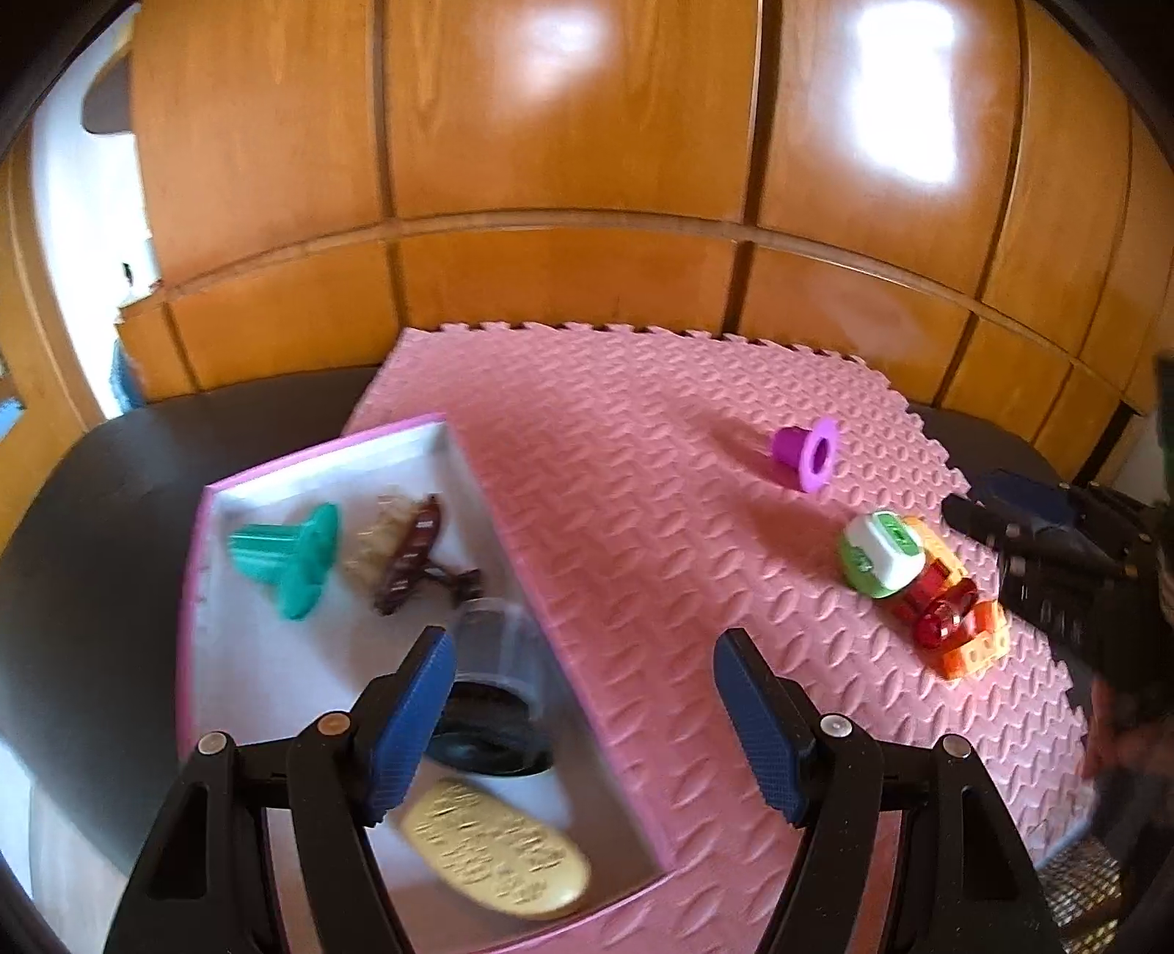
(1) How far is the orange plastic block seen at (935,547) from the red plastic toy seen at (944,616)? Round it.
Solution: 6 centimetres
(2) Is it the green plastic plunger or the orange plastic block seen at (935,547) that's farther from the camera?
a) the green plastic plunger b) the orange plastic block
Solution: b) the orange plastic block
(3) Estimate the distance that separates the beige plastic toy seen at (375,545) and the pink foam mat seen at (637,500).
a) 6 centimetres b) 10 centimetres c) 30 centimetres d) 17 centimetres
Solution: d) 17 centimetres
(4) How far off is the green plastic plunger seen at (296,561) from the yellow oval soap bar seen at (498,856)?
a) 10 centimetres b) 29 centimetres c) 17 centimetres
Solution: c) 17 centimetres
